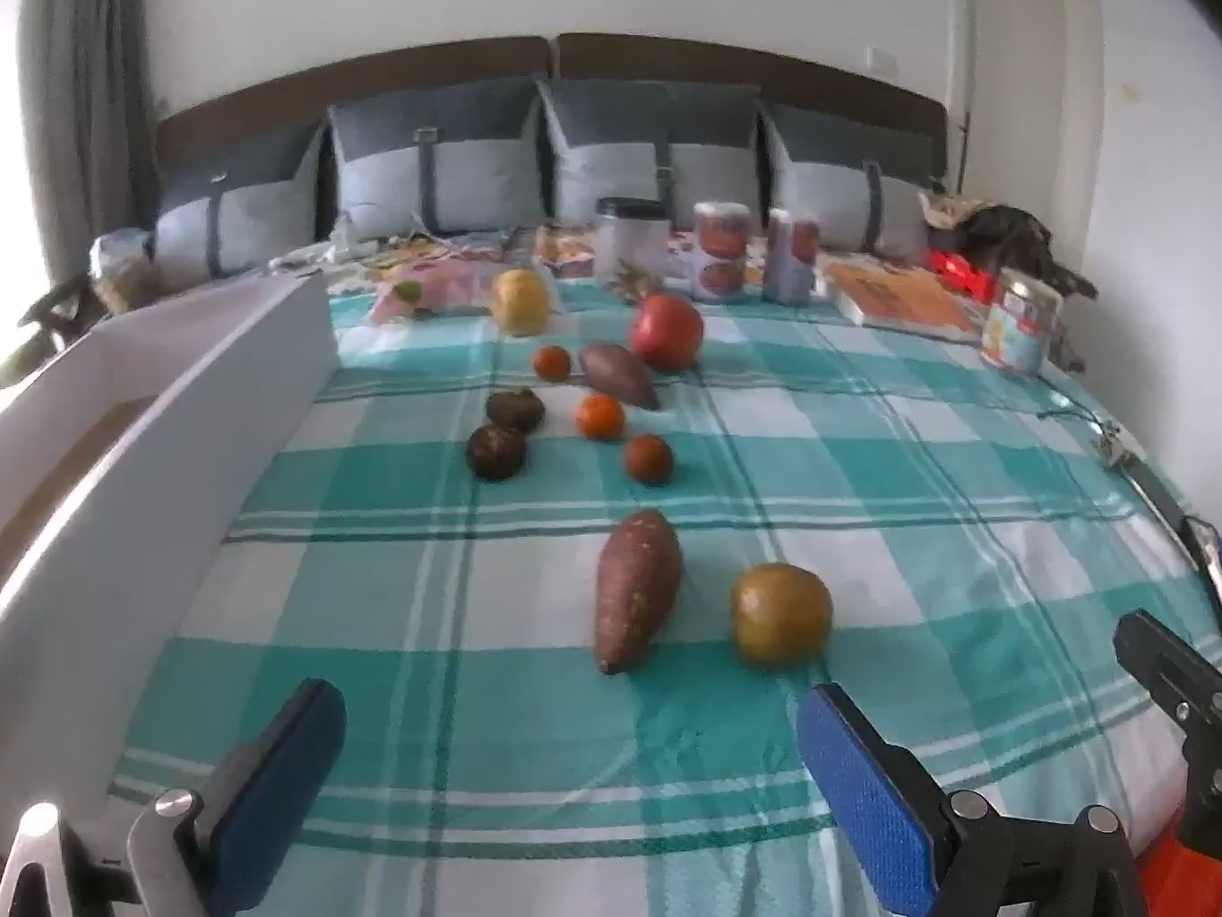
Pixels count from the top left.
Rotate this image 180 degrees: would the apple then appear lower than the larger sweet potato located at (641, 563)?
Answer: yes
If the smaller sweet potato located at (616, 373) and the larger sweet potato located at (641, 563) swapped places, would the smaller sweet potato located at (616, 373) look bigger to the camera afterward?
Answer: yes
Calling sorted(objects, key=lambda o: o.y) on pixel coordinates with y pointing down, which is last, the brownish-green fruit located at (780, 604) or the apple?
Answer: the brownish-green fruit
